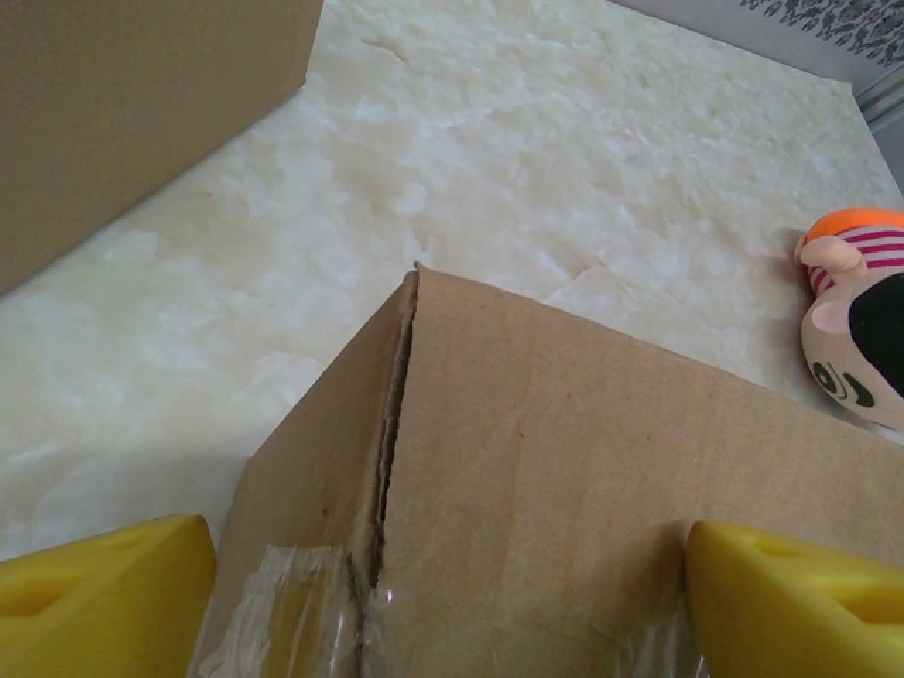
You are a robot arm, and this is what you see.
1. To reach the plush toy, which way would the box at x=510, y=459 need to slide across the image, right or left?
Right.
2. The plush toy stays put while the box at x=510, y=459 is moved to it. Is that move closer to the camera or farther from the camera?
Farther.
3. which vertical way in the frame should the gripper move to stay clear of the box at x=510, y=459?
Down.
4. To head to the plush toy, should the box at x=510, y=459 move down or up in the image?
Up.
